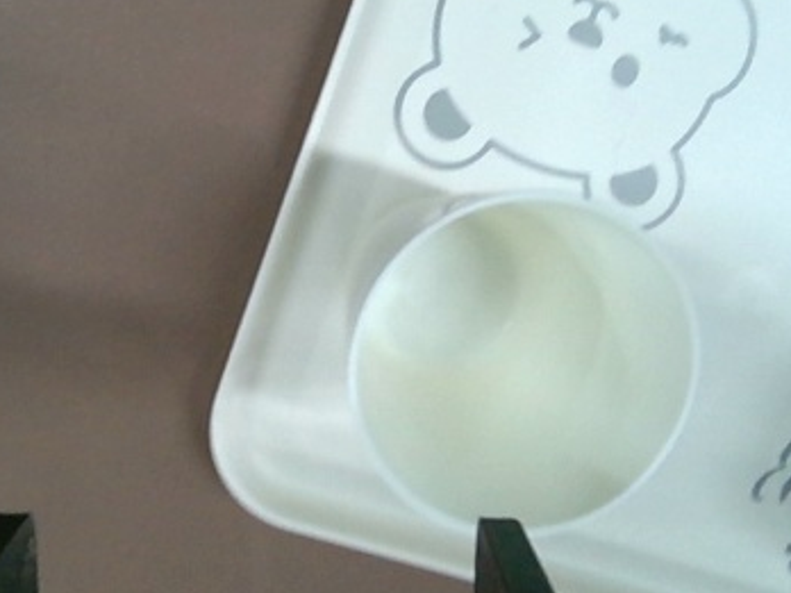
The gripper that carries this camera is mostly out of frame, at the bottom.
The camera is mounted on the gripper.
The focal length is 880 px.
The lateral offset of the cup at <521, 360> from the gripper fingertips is seventy-six millimetres to the right.
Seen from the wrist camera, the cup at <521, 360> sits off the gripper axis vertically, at seventeen millimetres up.
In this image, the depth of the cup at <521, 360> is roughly two hundred seventy-two millimetres.
